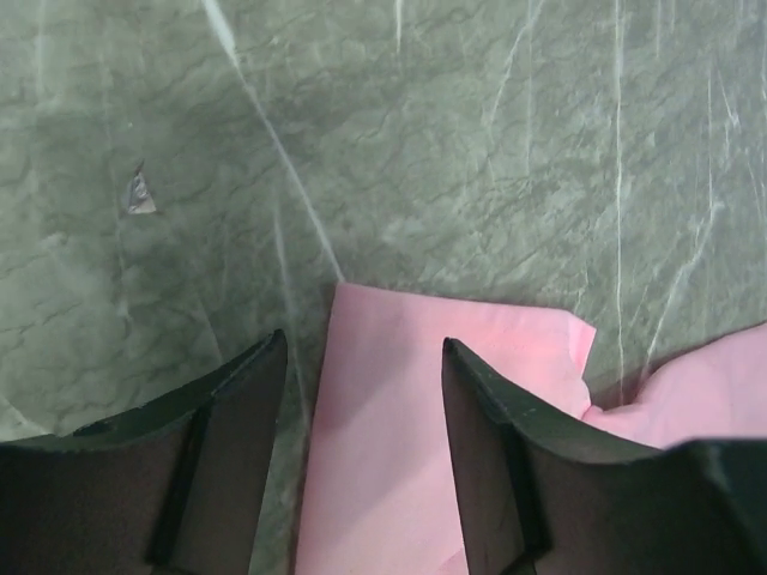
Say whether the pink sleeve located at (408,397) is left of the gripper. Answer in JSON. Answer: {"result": false}
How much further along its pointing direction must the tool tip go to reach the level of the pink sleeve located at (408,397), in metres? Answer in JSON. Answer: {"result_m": 0.005}
